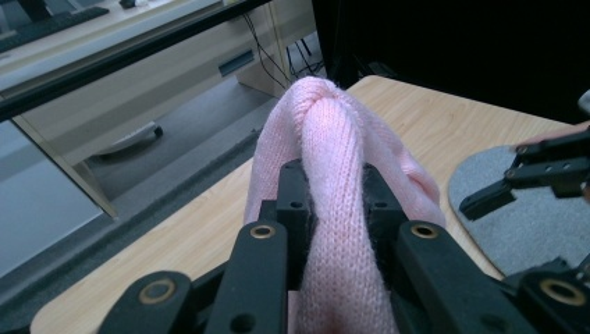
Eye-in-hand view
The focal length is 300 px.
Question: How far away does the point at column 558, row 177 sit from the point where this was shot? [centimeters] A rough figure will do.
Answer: 21 centimeters or so.

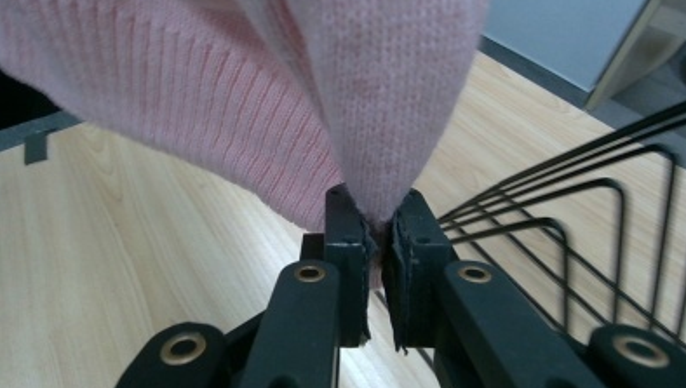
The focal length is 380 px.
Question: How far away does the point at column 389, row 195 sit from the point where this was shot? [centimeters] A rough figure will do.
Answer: 9 centimeters or so.

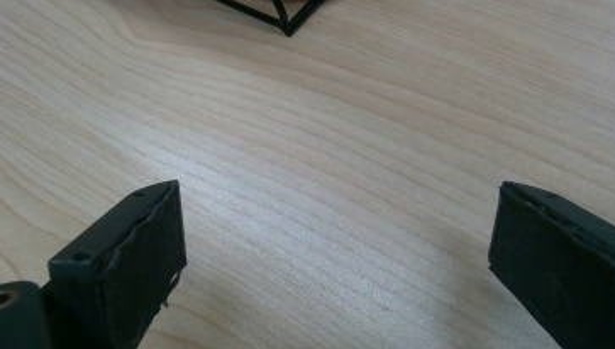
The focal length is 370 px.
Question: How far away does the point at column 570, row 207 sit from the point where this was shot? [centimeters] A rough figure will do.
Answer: 8 centimeters or so.

